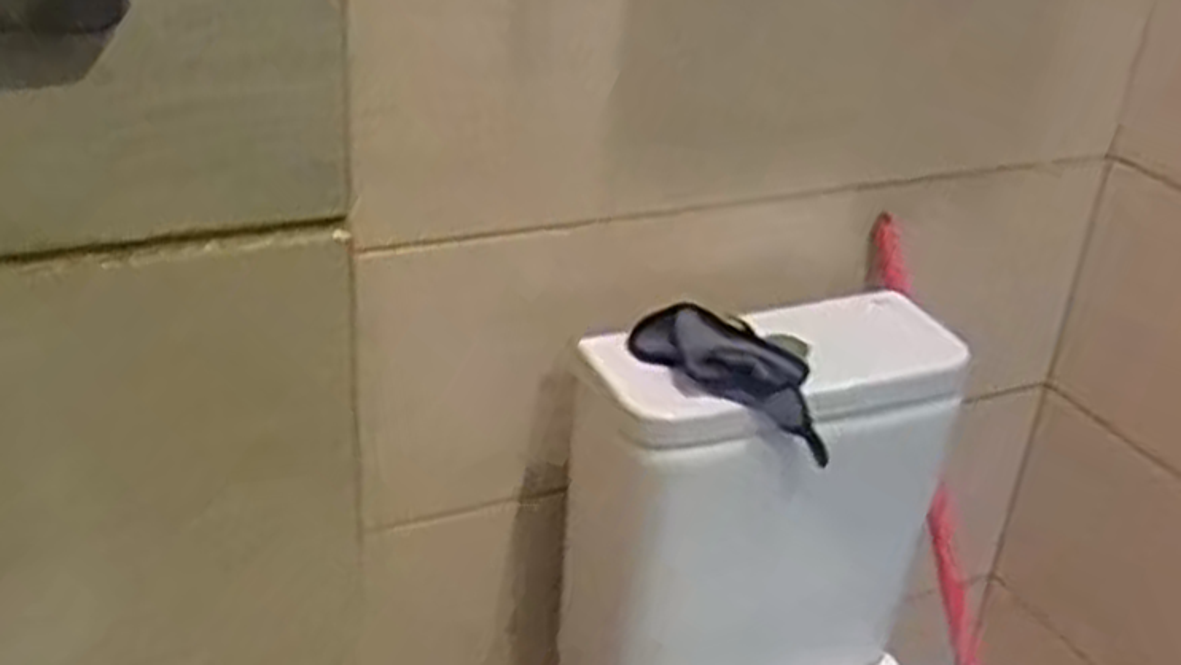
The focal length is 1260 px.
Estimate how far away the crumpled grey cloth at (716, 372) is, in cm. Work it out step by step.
Edges: (626, 337), (828, 457)
Physical span ≈ 21.1 cm
Span in the image = sqrt((828 - 626)^2 + (457 - 337)^2) = 235 px
Depth = focal length * physical span / span in the image = 1260 * 21.1 / 235 = 113.1 cm
